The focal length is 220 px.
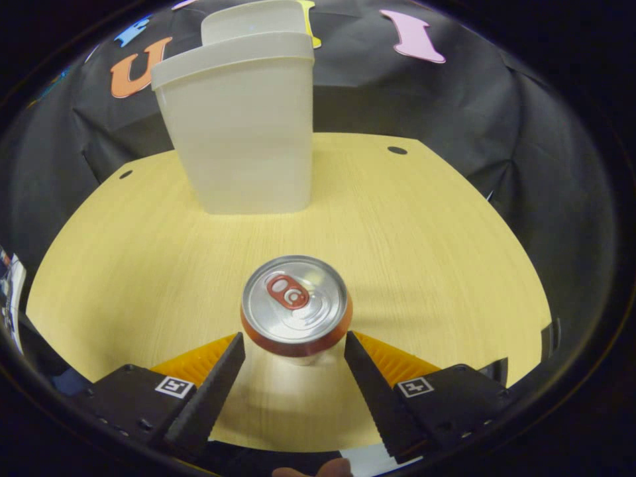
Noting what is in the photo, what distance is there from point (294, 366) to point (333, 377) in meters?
0.039

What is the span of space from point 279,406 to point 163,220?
35.3cm

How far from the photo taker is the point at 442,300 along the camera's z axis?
8.11 inches

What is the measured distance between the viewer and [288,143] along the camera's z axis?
0.222m

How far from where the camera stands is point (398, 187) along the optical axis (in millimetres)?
363

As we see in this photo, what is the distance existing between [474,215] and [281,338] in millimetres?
401

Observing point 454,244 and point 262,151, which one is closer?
point 262,151

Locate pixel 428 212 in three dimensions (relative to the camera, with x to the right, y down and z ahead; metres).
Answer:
(0.184, -0.050, 0.314)

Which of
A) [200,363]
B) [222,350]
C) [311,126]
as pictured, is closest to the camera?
[200,363]

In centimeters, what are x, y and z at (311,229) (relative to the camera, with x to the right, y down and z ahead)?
(-0.8, -1.4, 28.3)

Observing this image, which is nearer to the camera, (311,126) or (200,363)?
(200,363)

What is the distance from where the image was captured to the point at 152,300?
192 millimetres

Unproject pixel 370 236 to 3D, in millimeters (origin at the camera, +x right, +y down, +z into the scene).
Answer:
(69, -4, 275)

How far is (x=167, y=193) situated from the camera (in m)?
0.349

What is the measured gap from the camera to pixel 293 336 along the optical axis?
87 mm

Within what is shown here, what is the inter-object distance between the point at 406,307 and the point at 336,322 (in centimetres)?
14.7

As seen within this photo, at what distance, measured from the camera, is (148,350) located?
0.145 meters

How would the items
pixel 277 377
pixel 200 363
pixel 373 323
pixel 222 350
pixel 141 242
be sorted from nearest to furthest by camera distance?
pixel 200 363
pixel 222 350
pixel 277 377
pixel 373 323
pixel 141 242

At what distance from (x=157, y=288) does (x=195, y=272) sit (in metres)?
0.061

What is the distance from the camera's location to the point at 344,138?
0.538 m

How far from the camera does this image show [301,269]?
108 mm

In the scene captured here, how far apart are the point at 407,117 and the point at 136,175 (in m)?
0.857

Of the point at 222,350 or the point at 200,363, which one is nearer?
the point at 200,363
